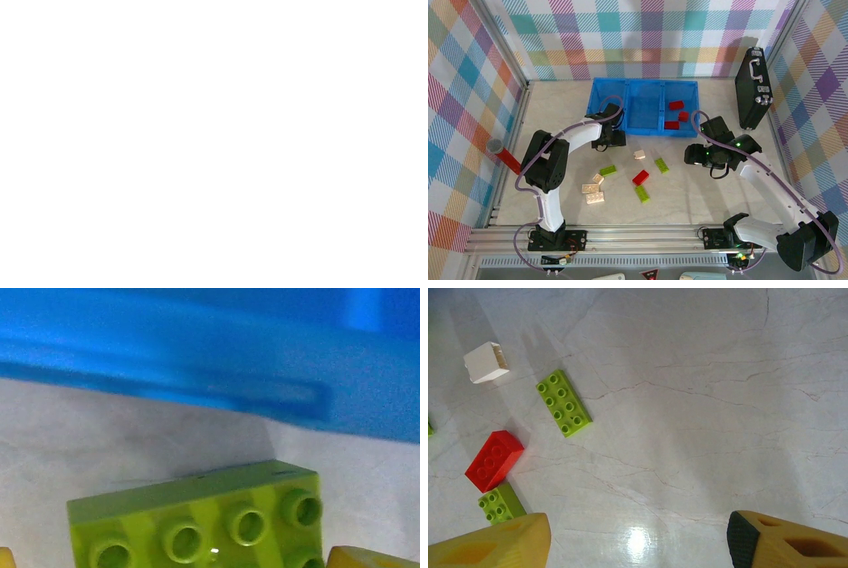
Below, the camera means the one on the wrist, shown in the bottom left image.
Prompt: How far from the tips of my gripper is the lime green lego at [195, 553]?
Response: 0.012 m

